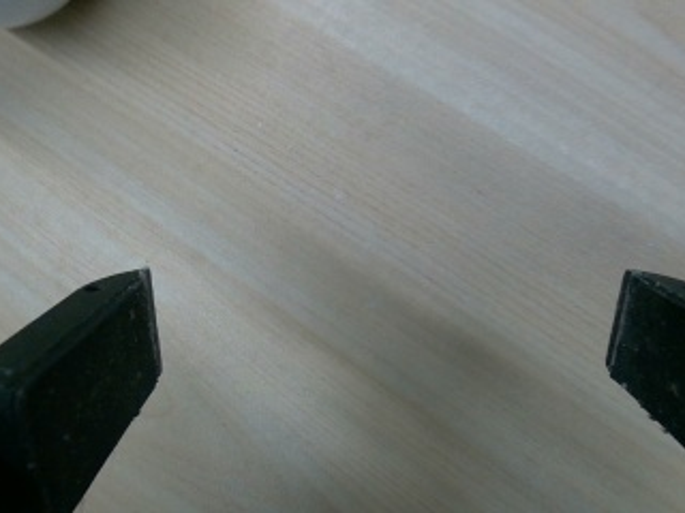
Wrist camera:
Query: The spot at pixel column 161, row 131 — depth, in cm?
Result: 15.7 cm
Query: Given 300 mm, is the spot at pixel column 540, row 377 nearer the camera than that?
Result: yep
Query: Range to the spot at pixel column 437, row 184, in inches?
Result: 5.7 in
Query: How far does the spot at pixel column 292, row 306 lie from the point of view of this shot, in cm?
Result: 14.9 cm
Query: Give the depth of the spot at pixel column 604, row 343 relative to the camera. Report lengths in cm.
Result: 13.6 cm
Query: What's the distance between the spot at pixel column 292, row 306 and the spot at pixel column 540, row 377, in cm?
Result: 7.8 cm
